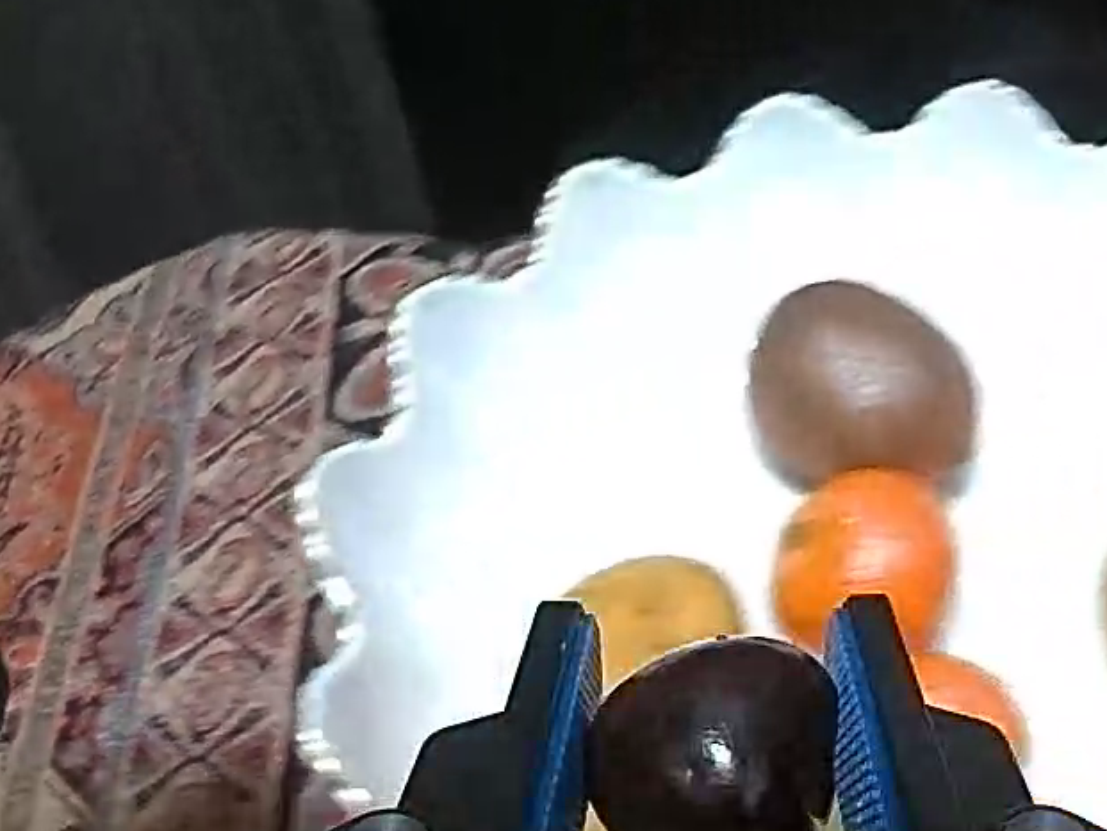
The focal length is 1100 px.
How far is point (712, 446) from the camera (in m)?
0.311
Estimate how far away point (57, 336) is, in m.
0.397
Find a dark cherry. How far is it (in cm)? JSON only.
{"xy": [708, 760], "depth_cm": 10.0}
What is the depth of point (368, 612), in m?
0.225
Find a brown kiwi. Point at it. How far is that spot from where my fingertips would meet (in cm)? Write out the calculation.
Where the fingertips would meet: at (717, 642), depth ≈ 12.9 cm
Brown kiwi: at (856, 380), depth ≈ 26.7 cm
Ahead = object depth − fingertip depth = 26.7 − 12.9 = 13.8 cm
Right of the fingertips ≈ 3.5 cm
Down from the fingertips ≈ -2.6 cm
Straight-line distance = √(ahead² + right² + down²) = √(13.8² + 3.5² + (-2.6)²) = 14.5 cm
